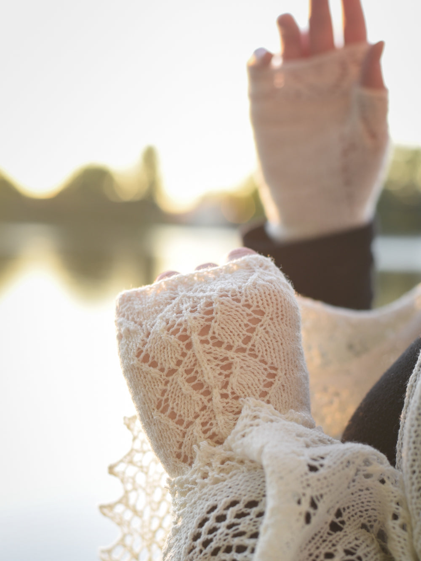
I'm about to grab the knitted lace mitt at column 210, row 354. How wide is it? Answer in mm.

95 mm

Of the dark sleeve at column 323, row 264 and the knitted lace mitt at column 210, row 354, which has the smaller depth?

the knitted lace mitt

